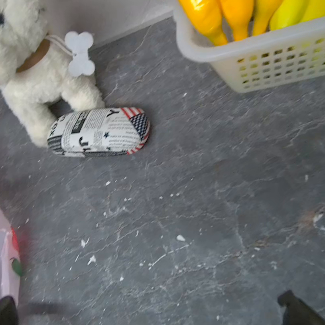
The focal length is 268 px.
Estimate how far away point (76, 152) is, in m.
0.370
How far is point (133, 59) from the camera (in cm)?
43.4
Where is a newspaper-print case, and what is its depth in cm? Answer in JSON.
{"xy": [98, 132], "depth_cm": 34.2}
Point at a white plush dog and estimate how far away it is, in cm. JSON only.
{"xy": [9, 32], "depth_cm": 28.4}
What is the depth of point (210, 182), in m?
0.294
